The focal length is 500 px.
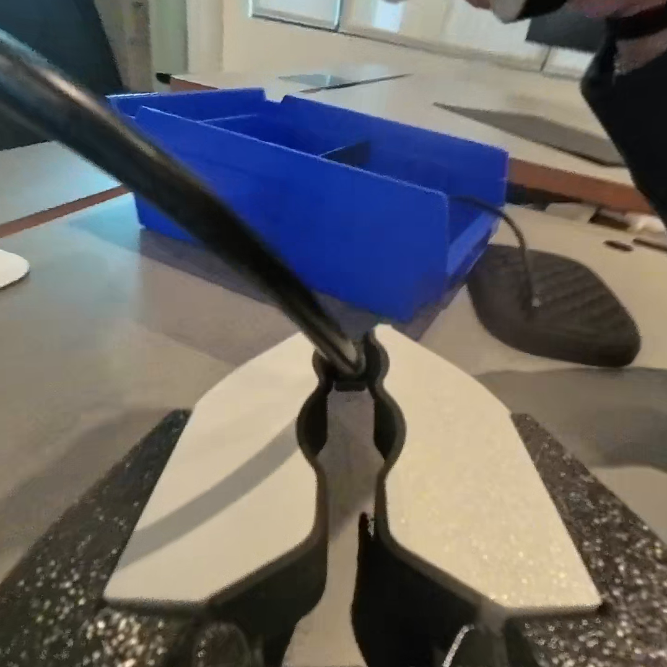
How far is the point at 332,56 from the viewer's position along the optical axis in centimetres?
392.7

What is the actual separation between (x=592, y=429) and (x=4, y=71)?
1.065 feet

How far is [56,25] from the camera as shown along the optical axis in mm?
1147

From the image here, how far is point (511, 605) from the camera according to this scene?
0.060 metres

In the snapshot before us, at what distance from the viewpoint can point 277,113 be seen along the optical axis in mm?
565

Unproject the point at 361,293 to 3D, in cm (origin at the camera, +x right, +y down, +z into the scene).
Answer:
(2.2, -2.7, 38.2)

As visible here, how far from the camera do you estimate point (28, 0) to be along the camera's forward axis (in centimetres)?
109.2

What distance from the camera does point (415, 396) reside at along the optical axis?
99 millimetres

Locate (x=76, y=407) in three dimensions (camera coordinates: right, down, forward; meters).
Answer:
(-0.131, 0.040, 0.256)

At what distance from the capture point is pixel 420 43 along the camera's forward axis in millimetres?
3740

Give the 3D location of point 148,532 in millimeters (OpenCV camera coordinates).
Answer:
(-27, 29, 71)

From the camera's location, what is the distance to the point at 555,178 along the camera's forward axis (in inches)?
26.73

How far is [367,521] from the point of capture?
218mm
